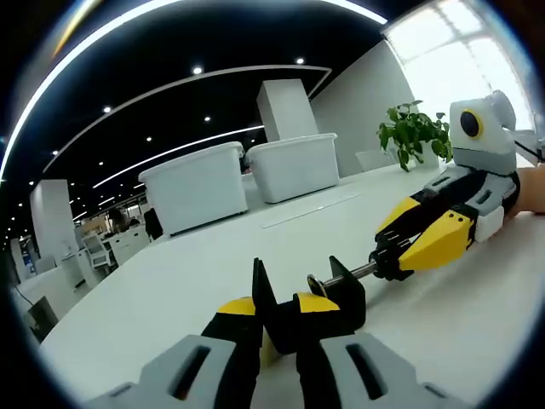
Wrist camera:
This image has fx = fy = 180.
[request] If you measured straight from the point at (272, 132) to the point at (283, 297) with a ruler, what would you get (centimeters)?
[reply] about 310.2 cm
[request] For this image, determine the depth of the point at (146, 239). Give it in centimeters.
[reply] about 195.4 cm
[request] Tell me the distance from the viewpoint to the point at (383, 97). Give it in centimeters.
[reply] about 206.2 cm
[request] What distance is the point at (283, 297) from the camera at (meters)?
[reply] about 0.146 m
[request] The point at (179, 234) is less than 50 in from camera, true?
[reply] yep
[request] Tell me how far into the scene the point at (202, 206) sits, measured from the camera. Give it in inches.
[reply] about 25.0 in
